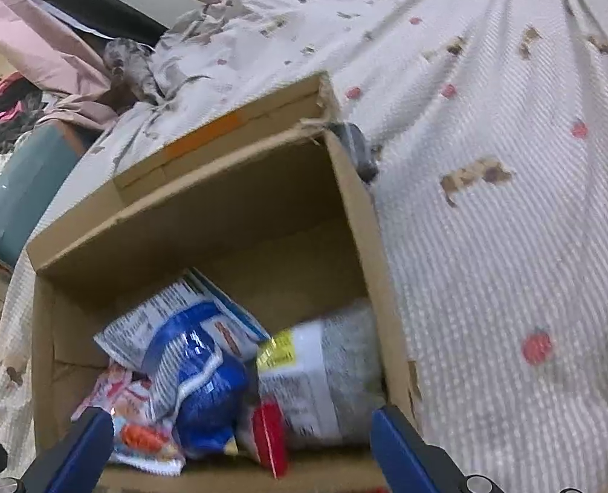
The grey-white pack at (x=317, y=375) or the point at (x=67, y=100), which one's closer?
The grey-white pack at (x=317, y=375)
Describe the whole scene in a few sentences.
An open cardboard box sits on a light patterned sheet with red and brown designs. Inside it are several packaged items, including a blue and white package, a pink one and a greyish one with a white and yellow label. Two blue and black gripper fingers show at the bottom edge, and some crumpled fabric is in the upper left.
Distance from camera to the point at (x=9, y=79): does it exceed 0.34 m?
Yes
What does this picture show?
It shows a gripper's view of an open cardboard box with several colourful packages inside, resting on a patterned sheet.
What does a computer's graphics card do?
It produces the images that are shown on the screen.
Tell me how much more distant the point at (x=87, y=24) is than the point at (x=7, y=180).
Approx. 0.445 m
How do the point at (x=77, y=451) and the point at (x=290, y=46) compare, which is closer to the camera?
The point at (x=77, y=451)
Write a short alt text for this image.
Open cardboard box holding assorted packages
